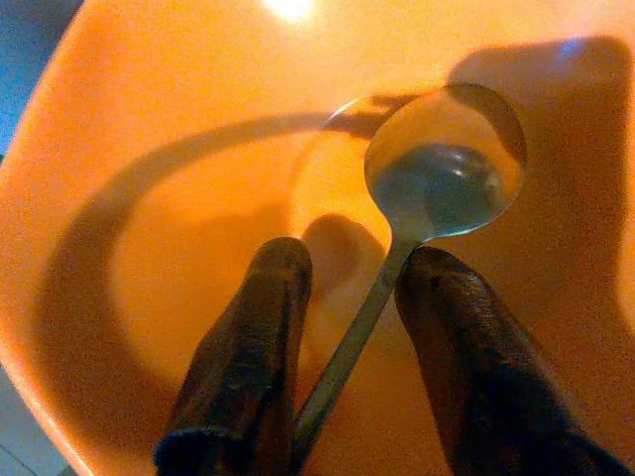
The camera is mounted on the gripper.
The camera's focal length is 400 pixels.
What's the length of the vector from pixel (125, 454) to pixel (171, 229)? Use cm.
5.3 cm.
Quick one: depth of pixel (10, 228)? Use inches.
3.2 in.
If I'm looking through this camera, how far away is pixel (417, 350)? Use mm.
85 mm.
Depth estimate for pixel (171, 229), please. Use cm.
10.7 cm.
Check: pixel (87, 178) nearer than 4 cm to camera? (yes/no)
No.
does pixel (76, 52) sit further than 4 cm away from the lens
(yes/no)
Yes.
